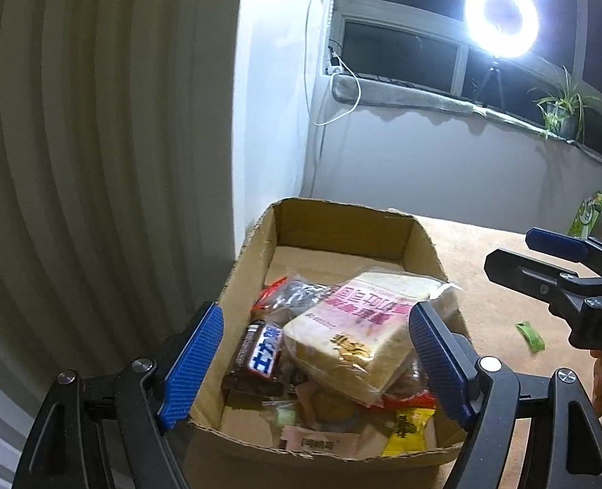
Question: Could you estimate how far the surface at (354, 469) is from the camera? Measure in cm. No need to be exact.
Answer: about 12 cm

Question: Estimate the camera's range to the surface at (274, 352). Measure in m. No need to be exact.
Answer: about 0.20 m

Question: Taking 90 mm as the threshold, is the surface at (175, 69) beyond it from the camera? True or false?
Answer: true

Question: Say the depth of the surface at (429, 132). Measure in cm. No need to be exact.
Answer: about 74 cm

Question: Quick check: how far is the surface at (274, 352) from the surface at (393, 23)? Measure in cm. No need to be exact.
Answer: about 158 cm

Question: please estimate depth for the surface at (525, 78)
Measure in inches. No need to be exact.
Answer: about 43 in

